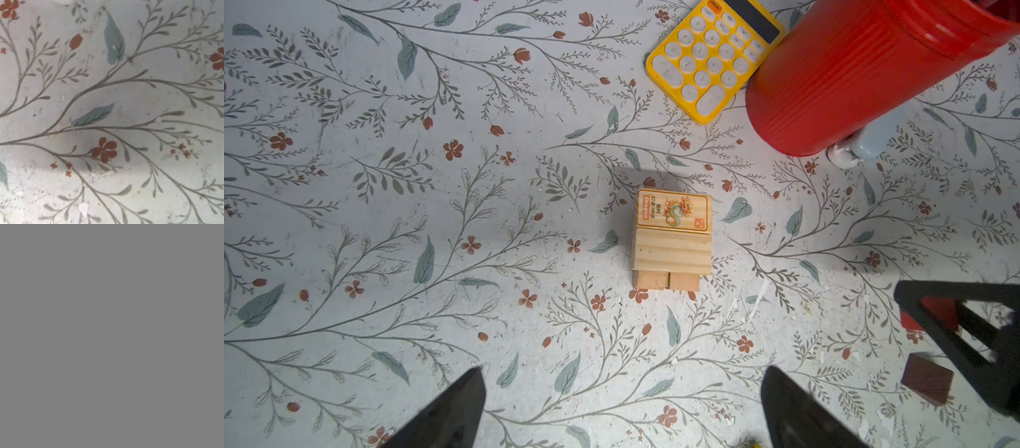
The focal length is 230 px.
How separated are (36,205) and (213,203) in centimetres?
11.5

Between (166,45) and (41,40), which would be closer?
(41,40)

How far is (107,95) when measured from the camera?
158 millimetres

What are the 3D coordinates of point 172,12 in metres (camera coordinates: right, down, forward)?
(0.035, -0.059, 0.167)

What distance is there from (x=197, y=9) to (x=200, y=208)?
4.69 inches

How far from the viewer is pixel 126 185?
0.162 metres

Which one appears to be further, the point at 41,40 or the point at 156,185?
the point at 156,185

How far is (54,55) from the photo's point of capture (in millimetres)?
149

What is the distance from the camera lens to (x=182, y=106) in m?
0.170

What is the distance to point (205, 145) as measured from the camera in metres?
0.174

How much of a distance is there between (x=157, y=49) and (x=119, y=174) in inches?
3.13

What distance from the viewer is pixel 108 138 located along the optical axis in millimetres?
159

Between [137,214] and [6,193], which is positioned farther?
[137,214]

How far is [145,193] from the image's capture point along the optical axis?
166 millimetres

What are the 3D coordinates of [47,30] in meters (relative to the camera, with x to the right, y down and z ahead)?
(-0.042, -0.050, 0.148)

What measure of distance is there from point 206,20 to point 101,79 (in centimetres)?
7.4

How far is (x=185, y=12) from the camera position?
0.170 metres

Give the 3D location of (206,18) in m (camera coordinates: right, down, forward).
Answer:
(0.055, -0.054, 0.173)

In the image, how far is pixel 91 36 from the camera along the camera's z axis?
0.155 m
